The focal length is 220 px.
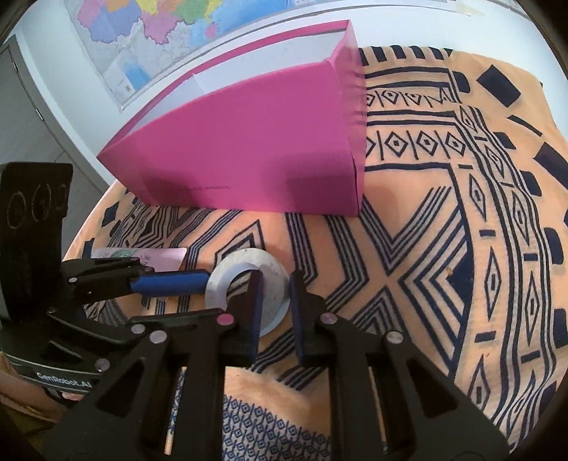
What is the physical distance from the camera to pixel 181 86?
29.9cm

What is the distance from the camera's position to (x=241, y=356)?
6.4 cm

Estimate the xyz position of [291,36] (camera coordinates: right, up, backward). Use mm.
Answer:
(22, 258, -219)

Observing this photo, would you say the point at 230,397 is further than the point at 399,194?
No

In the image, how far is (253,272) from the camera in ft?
0.37

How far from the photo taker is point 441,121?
167 mm

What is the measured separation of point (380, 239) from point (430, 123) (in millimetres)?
158

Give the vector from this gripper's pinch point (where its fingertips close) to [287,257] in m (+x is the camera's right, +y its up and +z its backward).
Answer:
(0.007, 0.014, -0.015)

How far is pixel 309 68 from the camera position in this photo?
0.07 meters

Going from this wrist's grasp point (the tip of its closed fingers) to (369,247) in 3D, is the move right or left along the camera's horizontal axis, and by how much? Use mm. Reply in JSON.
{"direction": "right", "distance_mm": 57}

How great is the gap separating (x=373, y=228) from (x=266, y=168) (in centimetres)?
7.9

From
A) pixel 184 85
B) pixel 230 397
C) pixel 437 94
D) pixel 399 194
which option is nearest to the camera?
pixel 230 397

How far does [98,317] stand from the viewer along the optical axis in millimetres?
176

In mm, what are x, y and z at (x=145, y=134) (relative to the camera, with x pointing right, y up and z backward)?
(-99, 67, -135)

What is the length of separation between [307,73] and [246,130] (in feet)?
0.16

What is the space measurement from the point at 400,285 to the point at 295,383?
7.8 centimetres

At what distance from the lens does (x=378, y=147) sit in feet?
0.58

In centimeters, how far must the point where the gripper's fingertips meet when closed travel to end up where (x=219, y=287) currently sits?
4.0

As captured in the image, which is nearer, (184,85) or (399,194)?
(399,194)

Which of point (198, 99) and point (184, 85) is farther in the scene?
point (184, 85)

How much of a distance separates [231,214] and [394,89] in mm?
268

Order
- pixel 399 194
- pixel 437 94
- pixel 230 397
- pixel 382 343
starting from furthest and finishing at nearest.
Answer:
pixel 437 94
pixel 399 194
pixel 230 397
pixel 382 343

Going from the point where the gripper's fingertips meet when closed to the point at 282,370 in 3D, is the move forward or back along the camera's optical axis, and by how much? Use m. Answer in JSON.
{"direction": "back", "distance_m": 0.030}

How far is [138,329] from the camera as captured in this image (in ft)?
0.25

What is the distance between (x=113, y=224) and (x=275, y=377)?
1.107 ft

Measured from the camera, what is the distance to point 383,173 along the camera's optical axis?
15.6cm

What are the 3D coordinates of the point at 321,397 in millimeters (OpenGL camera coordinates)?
(23, -88, -82)
